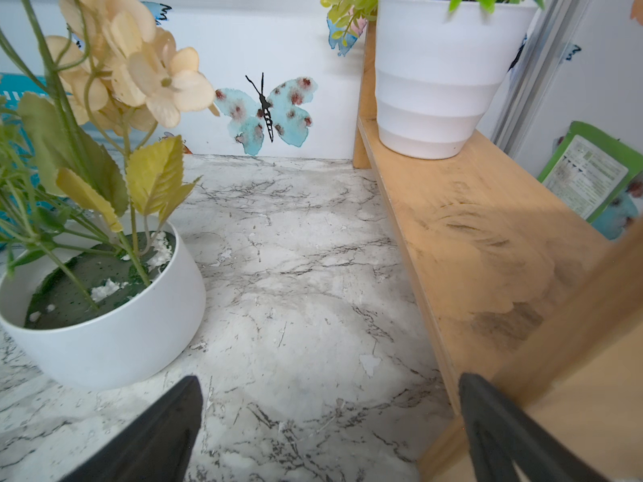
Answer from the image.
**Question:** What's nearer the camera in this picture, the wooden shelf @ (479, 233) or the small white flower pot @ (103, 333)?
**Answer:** the small white flower pot

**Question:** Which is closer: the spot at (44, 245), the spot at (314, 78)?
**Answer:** the spot at (44, 245)

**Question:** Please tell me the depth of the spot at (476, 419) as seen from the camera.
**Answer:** 89 mm

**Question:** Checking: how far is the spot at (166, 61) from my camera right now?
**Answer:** 151 mm

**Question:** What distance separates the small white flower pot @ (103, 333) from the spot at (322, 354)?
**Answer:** 133 mm

